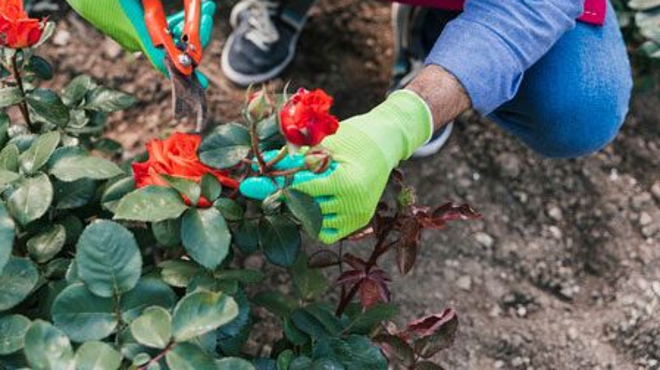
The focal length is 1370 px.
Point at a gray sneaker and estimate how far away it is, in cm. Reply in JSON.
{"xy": [415, 55], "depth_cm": 164.6}
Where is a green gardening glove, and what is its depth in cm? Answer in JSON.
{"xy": [356, 163], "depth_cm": 116.8}
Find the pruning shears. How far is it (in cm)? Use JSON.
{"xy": [166, 40], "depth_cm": 123.2}
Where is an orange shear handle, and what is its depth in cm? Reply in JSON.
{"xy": [158, 6], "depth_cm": 126.5}
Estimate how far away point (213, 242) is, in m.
1.074
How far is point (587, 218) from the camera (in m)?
1.580
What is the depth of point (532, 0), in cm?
125.2
